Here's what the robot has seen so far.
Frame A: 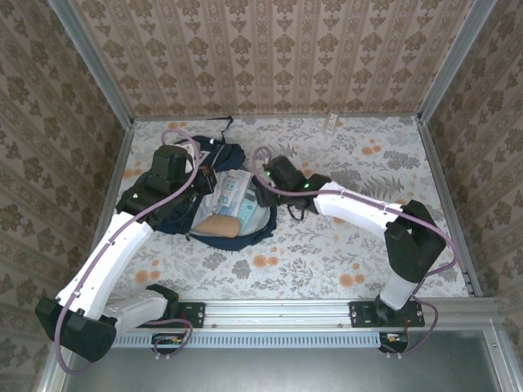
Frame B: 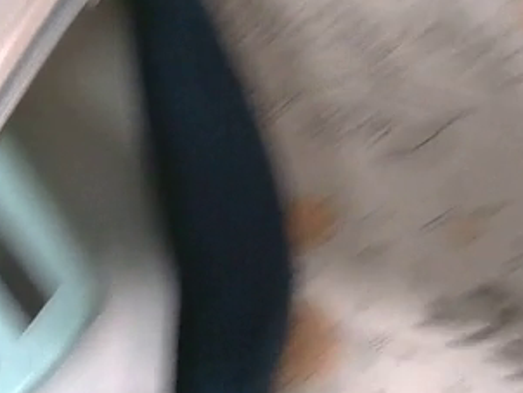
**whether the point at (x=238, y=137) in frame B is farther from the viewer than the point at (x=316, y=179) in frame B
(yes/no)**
No.

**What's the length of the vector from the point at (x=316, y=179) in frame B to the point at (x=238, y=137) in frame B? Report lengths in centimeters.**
4.4 cm.

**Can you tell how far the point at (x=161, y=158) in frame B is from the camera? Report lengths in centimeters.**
18.5 cm.

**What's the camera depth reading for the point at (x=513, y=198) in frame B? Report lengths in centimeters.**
22.3 cm.

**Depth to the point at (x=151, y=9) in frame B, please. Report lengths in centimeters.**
19.6 cm.

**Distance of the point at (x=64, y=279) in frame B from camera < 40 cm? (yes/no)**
Yes.

